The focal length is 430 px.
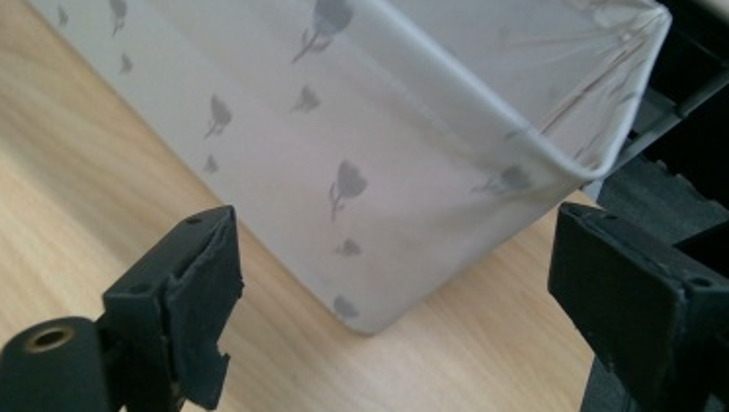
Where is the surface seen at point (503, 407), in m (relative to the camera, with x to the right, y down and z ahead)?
(0.099, 0.143, 0.305)

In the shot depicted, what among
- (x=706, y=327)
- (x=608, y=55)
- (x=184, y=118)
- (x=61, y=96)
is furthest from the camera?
(x=608, y=55)

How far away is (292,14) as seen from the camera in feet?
0.584

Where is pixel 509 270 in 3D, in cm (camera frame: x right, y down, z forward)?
(12.7, 5.7, 37.7)

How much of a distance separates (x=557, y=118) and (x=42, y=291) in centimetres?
41.8

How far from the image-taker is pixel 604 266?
0.259 ft

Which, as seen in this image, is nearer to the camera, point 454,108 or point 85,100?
point 454,108

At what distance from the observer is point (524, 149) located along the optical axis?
152 millimetres

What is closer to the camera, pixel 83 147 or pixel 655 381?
pixel 655 381

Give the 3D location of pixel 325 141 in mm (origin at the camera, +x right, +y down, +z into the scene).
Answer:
(-19, -32, 206)

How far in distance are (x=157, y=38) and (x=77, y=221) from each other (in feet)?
0.409

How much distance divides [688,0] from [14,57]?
119.3 centimetres

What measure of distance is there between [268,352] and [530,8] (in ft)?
1.176

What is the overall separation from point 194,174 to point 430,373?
0.222 metres

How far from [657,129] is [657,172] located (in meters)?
0.631

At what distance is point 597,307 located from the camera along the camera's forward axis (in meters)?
0.082

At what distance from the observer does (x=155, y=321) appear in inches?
2.49

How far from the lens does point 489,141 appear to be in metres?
0.157

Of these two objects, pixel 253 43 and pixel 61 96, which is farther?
pixel 61 96

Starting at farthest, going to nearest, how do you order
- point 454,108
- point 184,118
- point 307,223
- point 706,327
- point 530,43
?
point 530,43
point 184,118
point 307,223
point 454,108
point 706,327

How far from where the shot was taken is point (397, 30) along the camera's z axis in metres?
0.158

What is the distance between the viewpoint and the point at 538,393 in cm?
32.1

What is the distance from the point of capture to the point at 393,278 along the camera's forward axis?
23.5cm
